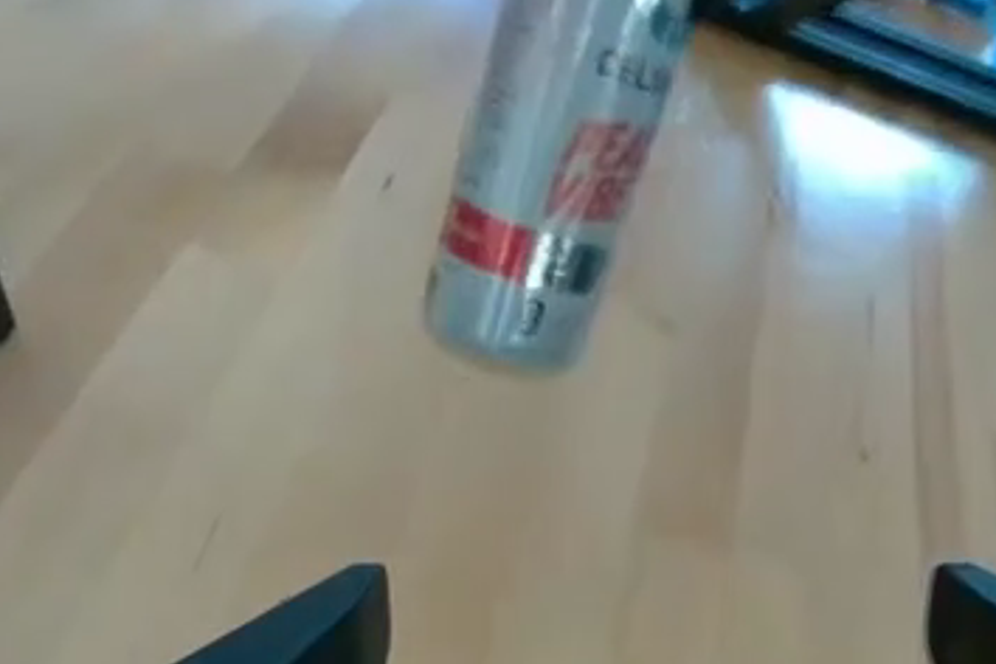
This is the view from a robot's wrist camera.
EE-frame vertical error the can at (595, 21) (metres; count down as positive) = -0.08
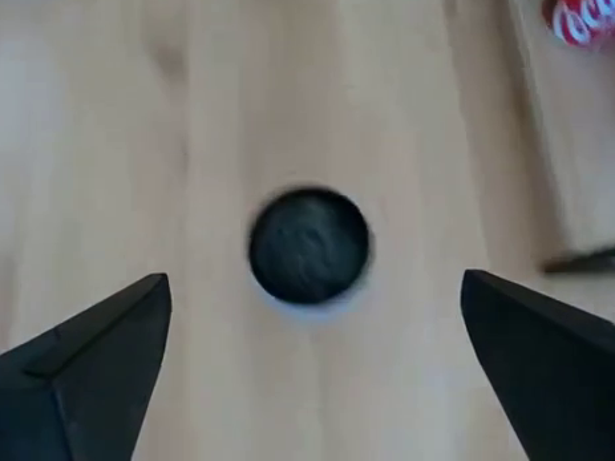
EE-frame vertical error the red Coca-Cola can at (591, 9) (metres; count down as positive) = -0.09
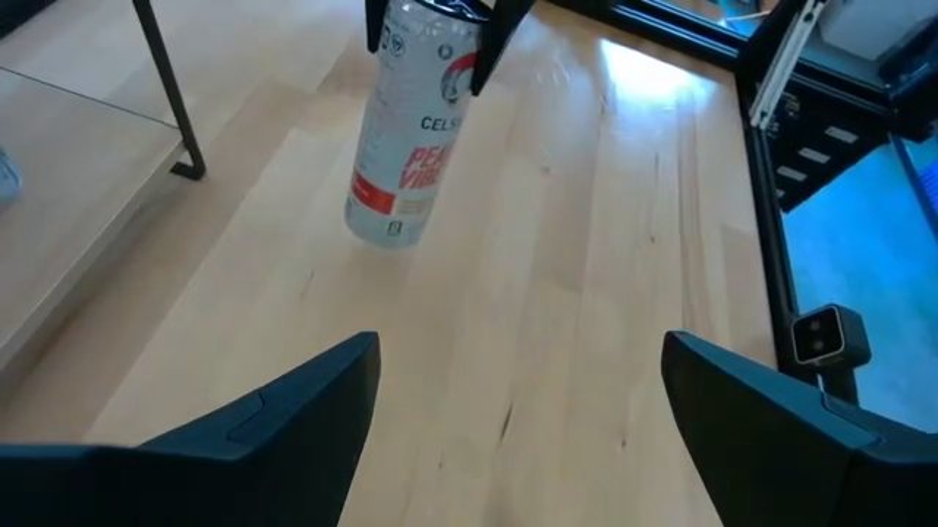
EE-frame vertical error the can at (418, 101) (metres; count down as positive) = -0.05
